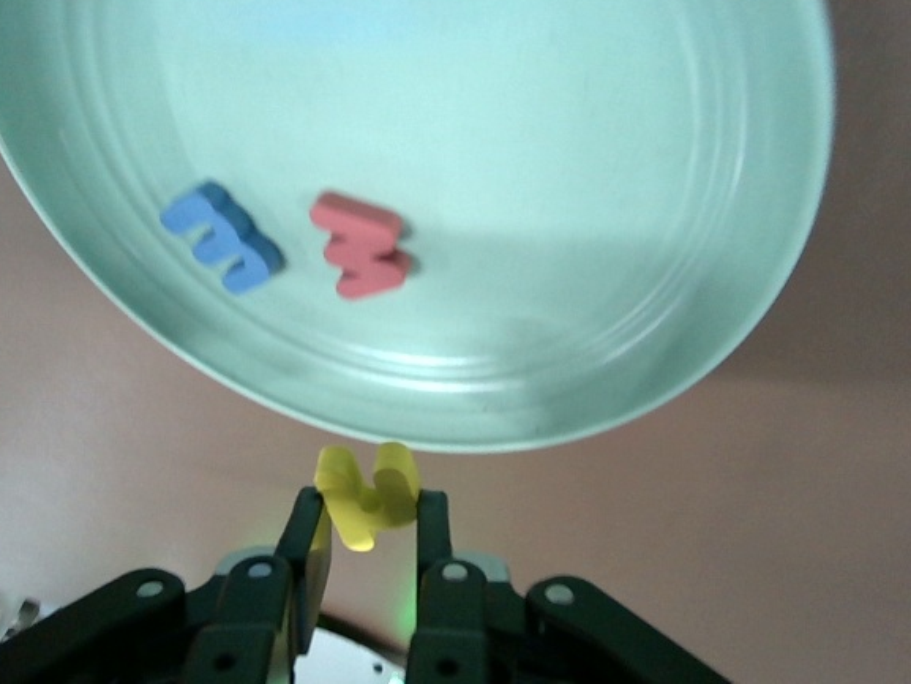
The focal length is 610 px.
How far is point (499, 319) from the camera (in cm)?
19.3
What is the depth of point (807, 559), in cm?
25.5
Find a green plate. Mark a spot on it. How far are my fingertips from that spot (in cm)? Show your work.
Where the fingertips would meet: pixel (372, 543), depth ≈ 16.4 cm
Green plate: pixel (659, 353), depth ≈ 16.5 cm
Forward = object depth − fingertip depth = 16.5 − 16.4 = 0.1 cm
Right of the fingertips ≈ 7.7 cm
Down from the fingertips ≈ -5.1 cm
Distance = √(forward² + right² + down²) = √(0.1² + 7.7² + (-5.1)²) = 9.2 cm
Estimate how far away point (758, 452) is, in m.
0.215
